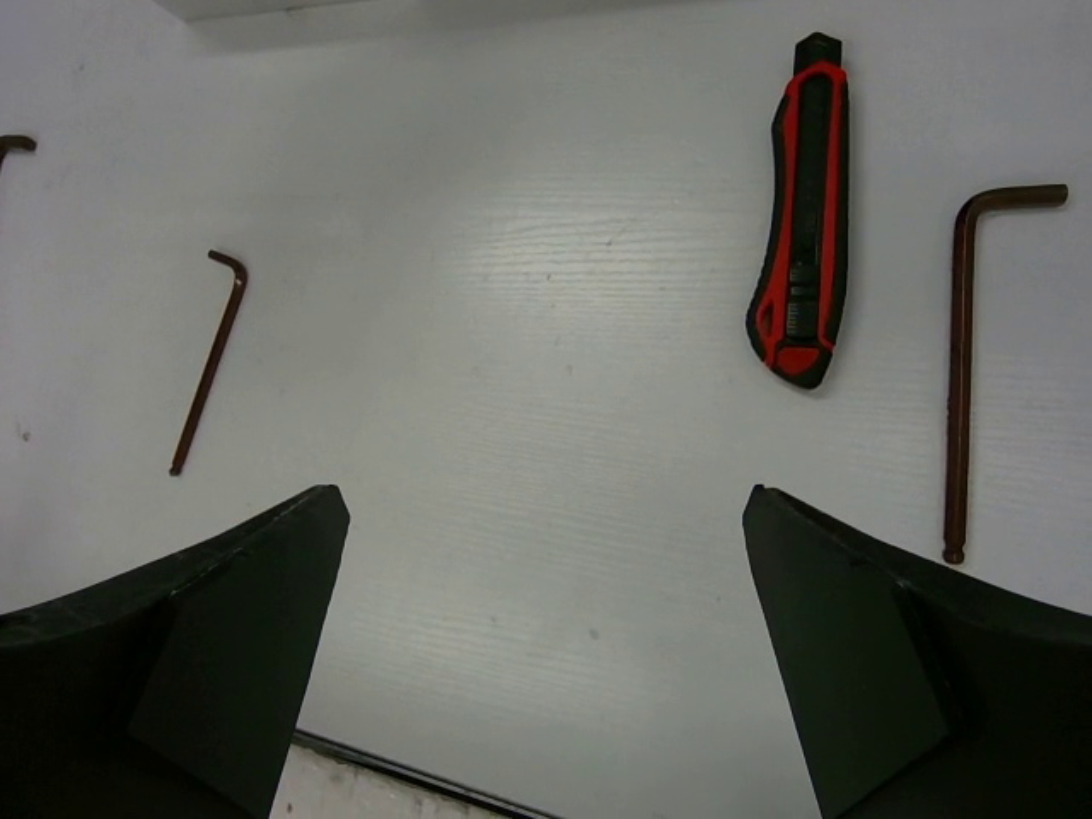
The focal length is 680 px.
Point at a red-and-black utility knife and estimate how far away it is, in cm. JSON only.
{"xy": [794, 316], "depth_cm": 28.9}
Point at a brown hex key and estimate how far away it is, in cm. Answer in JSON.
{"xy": [1036, 195], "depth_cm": 27.2}
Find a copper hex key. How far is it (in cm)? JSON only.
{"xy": [226, 260], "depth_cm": 42.6}
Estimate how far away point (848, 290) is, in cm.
30.0
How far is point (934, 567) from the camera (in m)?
0.09
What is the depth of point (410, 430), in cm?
37.3
